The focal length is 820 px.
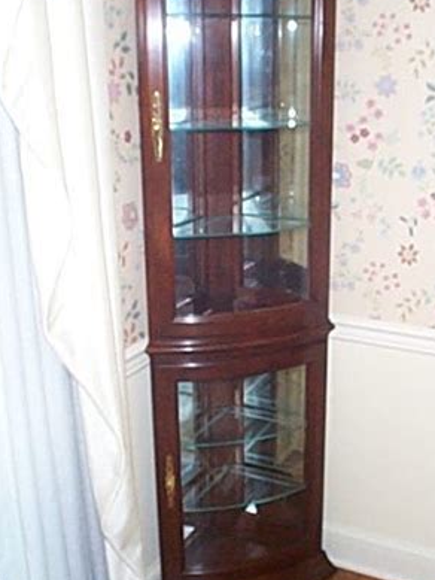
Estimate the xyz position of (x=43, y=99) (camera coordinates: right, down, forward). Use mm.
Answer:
(-303, -333, 1451)

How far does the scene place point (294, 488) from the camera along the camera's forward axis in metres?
2.40

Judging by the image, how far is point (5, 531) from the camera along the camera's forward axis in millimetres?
1611

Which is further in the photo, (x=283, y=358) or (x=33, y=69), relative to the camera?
(x=283, y=358)

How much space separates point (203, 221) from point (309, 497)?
0.87m

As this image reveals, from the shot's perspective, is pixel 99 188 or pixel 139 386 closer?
pixel 99 188

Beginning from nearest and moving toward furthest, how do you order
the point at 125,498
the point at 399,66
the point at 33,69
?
the point at 33,69, the point at 125,498, the point at 399,66

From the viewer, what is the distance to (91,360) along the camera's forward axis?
1.64 metres

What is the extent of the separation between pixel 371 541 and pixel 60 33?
1.70 m

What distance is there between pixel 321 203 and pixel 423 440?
2.39 ft

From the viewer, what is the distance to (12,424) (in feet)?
5.13

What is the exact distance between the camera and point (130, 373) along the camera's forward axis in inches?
81.2

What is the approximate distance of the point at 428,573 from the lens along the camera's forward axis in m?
2.36

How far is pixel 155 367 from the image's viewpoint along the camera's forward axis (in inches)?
82.0

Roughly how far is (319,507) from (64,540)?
0.95 metres

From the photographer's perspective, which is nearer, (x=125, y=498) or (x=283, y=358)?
(x=125, y=498)

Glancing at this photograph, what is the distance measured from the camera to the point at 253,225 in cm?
218

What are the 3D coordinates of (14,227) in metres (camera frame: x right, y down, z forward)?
(-0.37, -0.11, 1.51)

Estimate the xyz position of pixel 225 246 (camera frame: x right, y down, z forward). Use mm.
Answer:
(22, -114, 2172)

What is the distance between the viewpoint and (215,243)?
2157mm

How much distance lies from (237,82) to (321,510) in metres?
1.25

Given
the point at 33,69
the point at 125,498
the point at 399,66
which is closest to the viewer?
the point at 33,69

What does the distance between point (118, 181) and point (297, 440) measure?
0.92 meters
